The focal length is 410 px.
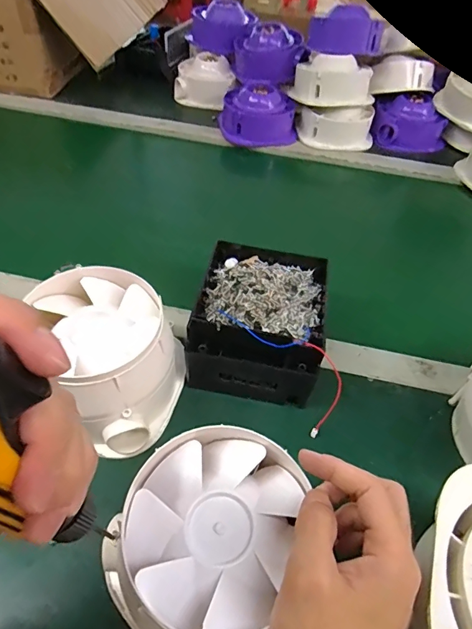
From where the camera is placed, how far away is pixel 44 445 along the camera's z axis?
130 mm

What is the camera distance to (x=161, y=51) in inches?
32.59

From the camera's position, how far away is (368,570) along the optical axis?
0.650 ft

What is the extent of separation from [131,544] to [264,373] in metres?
0.171

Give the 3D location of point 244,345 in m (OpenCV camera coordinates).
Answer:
(0.007, 0.026, 0.355)

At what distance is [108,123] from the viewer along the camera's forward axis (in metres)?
0.746

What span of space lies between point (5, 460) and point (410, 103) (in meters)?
0.853

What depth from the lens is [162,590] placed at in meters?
0.224

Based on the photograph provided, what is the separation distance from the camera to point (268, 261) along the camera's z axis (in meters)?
0.434

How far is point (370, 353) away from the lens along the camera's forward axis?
440 millimetres

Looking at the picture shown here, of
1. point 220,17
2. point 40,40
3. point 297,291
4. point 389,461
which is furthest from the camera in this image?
point 220,17

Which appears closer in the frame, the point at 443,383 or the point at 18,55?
the point at 443,383

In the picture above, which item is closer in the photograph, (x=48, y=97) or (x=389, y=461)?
(x=389, y=461)

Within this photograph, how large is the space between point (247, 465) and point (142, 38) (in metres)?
0.910

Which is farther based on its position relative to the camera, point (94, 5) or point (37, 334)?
point (94, 5)

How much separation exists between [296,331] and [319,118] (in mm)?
502

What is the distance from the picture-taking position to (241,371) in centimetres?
37.0

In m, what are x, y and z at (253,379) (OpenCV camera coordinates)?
(0.015, 0.059, 0.373)

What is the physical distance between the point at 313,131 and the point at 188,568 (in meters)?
0.696

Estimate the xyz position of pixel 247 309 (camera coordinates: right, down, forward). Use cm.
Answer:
(1.1, -0.5, 37.7)

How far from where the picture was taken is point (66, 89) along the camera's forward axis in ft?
2.560

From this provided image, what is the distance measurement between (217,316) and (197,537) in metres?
0.187

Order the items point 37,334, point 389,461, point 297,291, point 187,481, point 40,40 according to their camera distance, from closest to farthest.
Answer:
point 37,334
point 187,481
point 389,461
point 297,291
point 40,40
